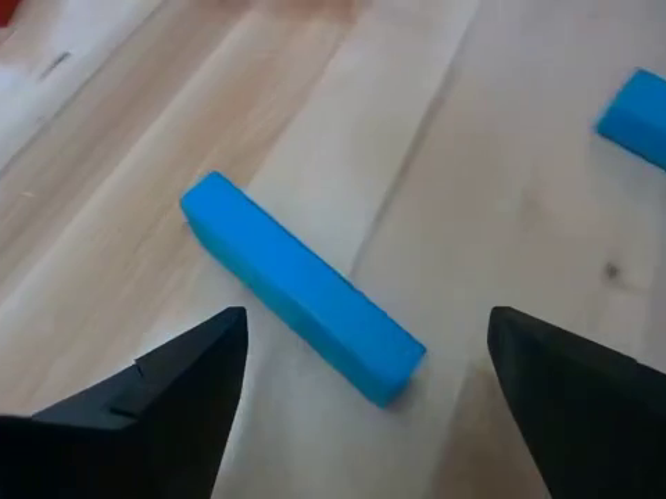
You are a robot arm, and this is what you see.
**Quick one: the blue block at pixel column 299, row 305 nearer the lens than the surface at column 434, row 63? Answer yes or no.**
Yes

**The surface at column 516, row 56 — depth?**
I'd estimate 18.8 centimetres.

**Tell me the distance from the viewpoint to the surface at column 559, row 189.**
Around 15.9 centimetres.

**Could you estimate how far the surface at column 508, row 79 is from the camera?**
It's 18.1 centimetres away.

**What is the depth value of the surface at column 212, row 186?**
Roughly 12.1 centimetres.

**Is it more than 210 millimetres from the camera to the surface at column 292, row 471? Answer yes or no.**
No

